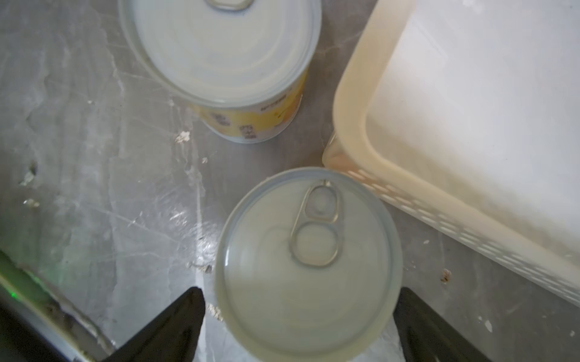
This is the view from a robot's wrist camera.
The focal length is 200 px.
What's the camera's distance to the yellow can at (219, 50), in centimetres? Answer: 7.9
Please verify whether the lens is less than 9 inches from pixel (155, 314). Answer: yep
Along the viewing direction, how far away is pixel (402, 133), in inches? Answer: 5.9
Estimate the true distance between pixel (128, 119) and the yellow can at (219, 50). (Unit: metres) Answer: 0.094
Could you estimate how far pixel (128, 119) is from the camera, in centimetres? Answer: 13.1
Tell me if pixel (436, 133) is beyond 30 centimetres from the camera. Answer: nope
